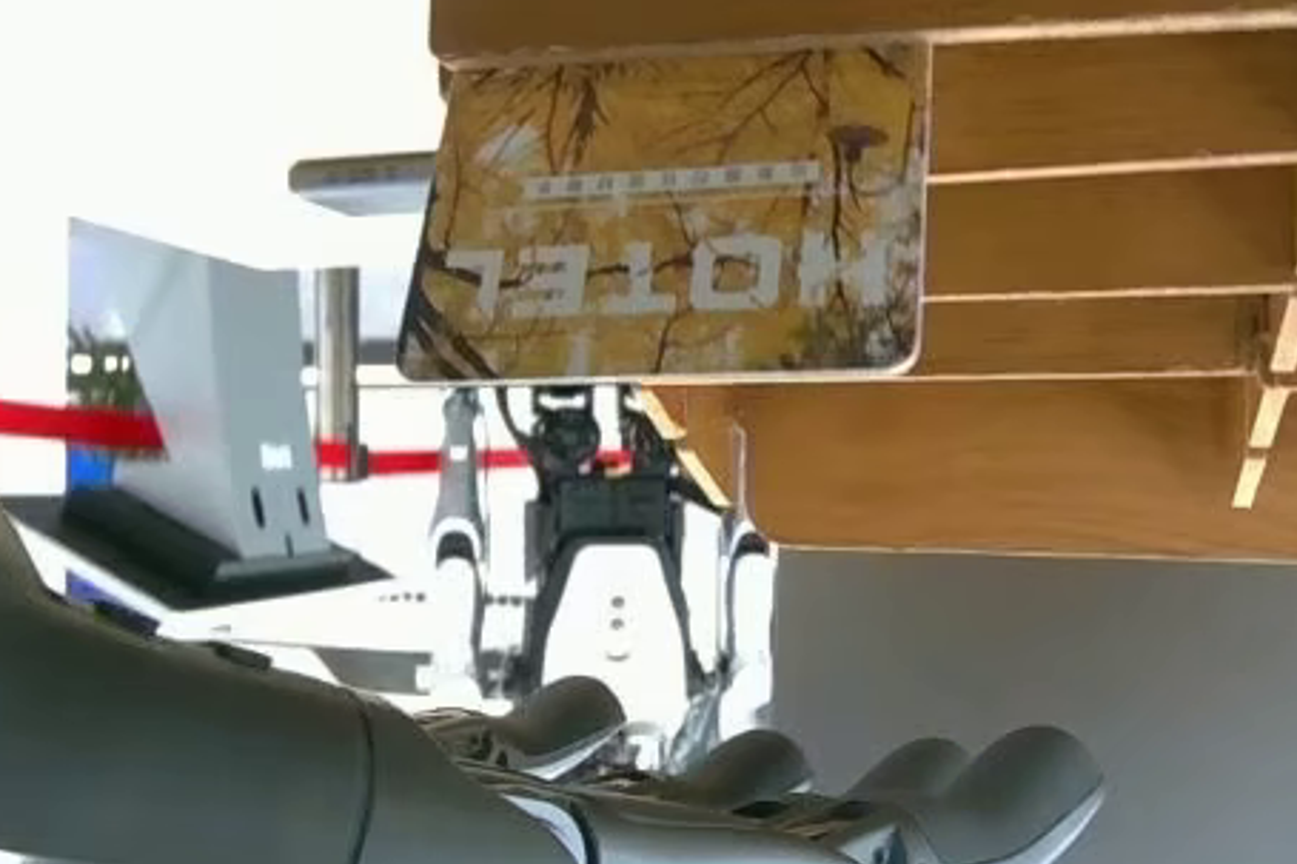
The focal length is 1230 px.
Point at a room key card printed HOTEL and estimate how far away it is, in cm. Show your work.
Location: (677, 201)
Endpoints: (425, 221), (921, 209)
Span in pixels = √((921 - 425)² + (221 - 209)²) = 496 px
Physical span ≈ 5.7 cm
Distance from the camera = focal length · physical span / span in pixels = 1230 · 5.7 / 496 = 14.1 cm
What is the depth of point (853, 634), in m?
0.362
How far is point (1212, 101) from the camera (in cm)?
14.7
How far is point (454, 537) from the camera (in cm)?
240.9
